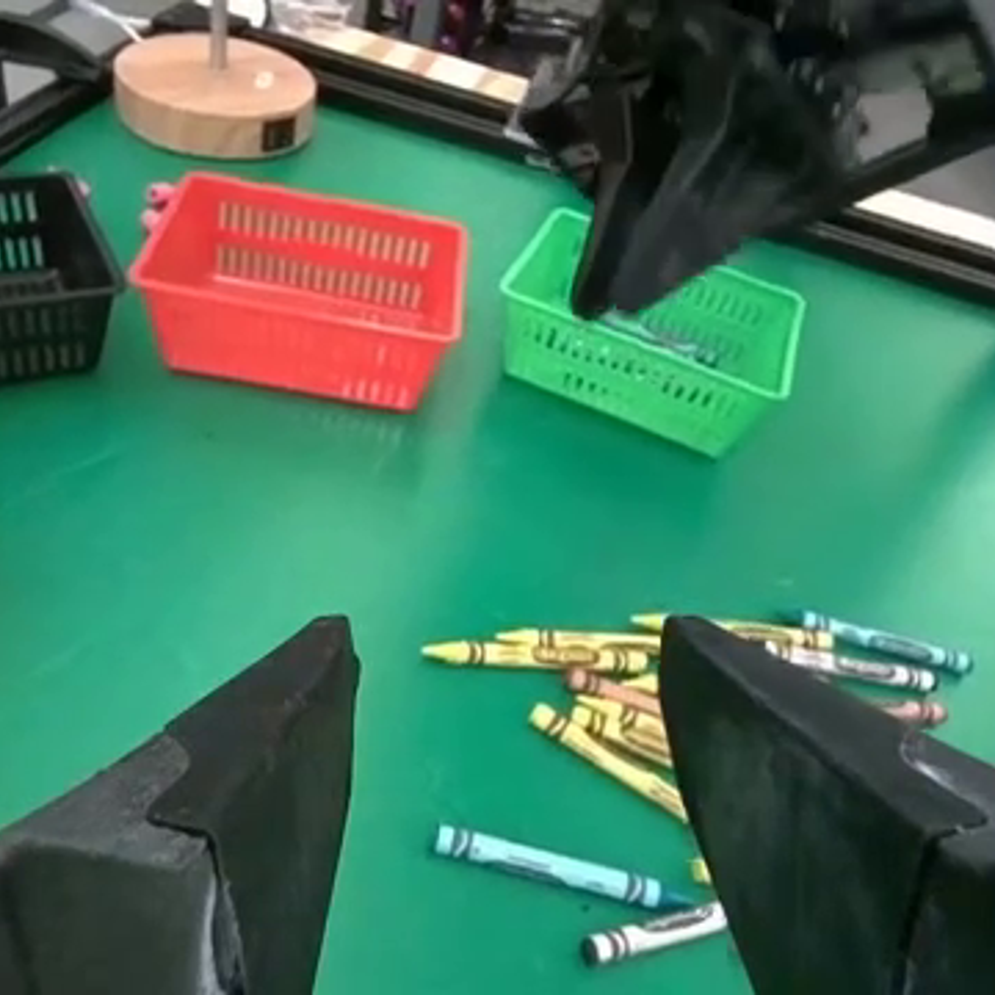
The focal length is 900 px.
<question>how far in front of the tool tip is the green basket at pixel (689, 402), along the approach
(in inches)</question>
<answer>13.8</answer>
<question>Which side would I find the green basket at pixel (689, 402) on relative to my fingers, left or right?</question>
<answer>right</answer>
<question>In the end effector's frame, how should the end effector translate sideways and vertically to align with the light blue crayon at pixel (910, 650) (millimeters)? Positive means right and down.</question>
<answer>[+209, +144]</answer>
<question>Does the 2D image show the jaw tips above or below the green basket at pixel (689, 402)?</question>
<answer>Below</answer>
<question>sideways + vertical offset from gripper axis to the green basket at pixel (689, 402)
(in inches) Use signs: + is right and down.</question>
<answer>[+4.9, +2.0]</answer>
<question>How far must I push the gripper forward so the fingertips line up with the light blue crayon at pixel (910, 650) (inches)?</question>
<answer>10.3</answer>
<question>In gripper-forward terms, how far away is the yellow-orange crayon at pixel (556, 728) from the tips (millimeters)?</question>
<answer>194</answer>
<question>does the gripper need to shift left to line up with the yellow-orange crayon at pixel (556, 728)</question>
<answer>No</answer>
